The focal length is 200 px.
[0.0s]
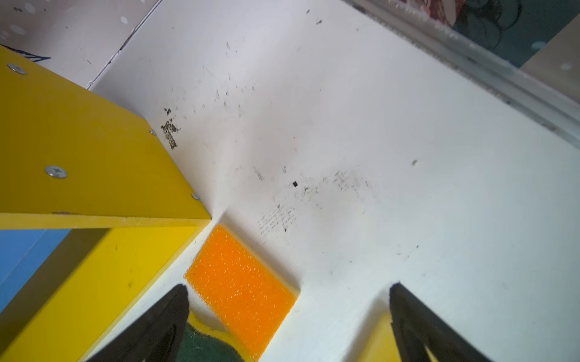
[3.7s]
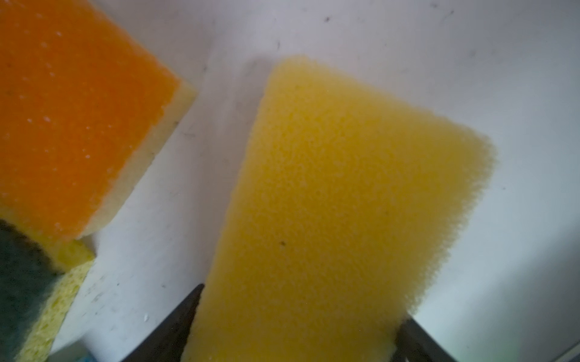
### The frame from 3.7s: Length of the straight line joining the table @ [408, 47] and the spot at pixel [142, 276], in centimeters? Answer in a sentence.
From the table @ [408, 47] to the spot at pixel [142, 276] it is 14.0 centimetres.

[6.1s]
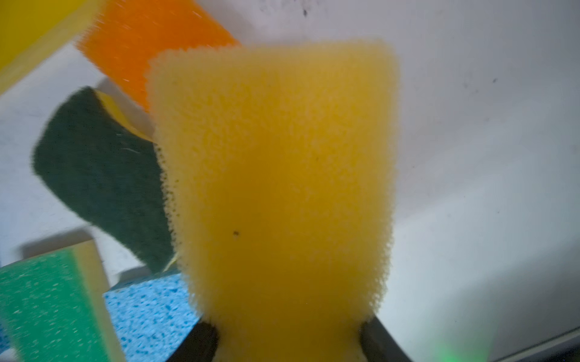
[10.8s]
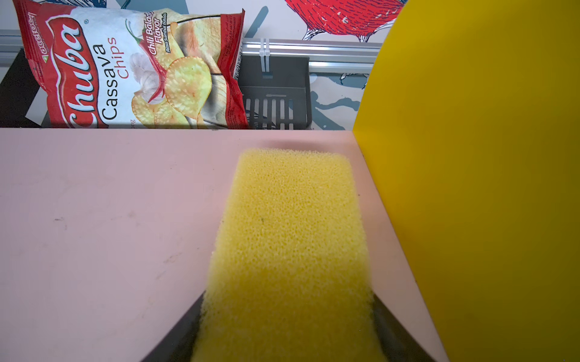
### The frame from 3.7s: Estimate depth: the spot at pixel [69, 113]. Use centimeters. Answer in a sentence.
From the look of it, the spot at pixel [69, 113] is 6.4 centimetres from the camera.

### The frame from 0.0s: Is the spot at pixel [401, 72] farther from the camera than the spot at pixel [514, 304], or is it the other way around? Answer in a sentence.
From the camera's viewpoint, the farther of the spot at pixel [401, 72] and the spot at pixel [514, 304] is the spot at pixel [401, 72].

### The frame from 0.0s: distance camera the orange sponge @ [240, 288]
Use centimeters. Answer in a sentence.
From the look of it, the orange sponge @ [240, 288] is 20.8 centimetres from the camera.

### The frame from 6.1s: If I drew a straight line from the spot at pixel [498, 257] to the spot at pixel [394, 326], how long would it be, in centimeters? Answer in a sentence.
The direct distance between the spot at pixel [498, 257] and the spot at pixel [394, 326] works out to 8.5 centimetres.

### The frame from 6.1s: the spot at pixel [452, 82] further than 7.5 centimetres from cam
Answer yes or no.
Yes.

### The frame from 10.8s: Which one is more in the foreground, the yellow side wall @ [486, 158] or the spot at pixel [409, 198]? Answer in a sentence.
Out of the yellow side wall @ [486, 158] and the spot at pixel [409, 198], closest to the camera is the yellow side wall @ [486, 158].

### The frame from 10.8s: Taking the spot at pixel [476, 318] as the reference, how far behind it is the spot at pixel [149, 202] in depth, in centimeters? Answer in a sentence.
The distance from the camera to the spot at pixel [149, 202] exceeds that to the spot at pixel [476, 318] by 5.5 centimetres.

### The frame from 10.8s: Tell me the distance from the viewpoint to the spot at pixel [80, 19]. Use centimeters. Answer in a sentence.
The range from the camera to the spot at pixel [80, 19] is 23.7 centimetres.

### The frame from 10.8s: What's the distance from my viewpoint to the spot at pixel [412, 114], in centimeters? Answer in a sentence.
In camera coordinates, the spot at pixel [412, 114] has a depth of 11.3 centimetres.

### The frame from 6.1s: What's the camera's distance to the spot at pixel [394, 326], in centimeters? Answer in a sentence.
The distance between the lens and the spot at pixel [394, 326] is 15.0 centimetres.

